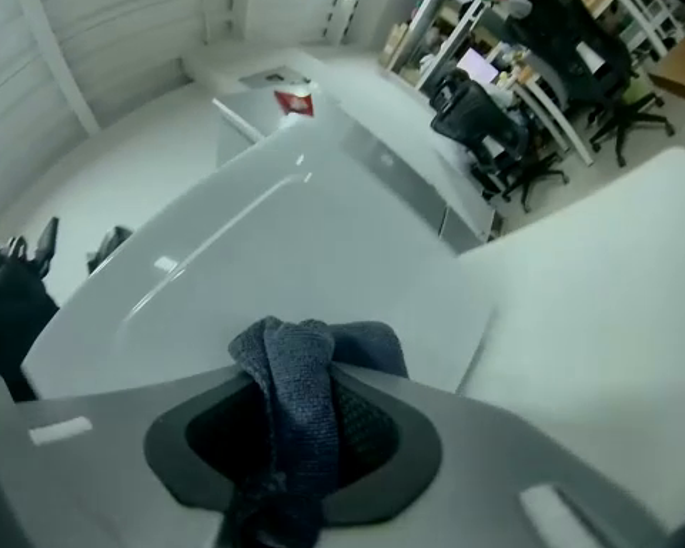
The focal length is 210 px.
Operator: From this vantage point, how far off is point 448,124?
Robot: Around 127.6 centimetres.
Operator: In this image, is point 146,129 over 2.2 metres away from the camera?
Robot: No.
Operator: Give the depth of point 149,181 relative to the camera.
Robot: It's about 86.3 centimetres away.
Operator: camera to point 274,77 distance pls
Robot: Close to 108.8 centimetres.
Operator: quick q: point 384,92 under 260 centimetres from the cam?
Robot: Yes.
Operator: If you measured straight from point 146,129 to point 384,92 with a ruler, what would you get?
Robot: Around 210.3 centimetres, point to point.
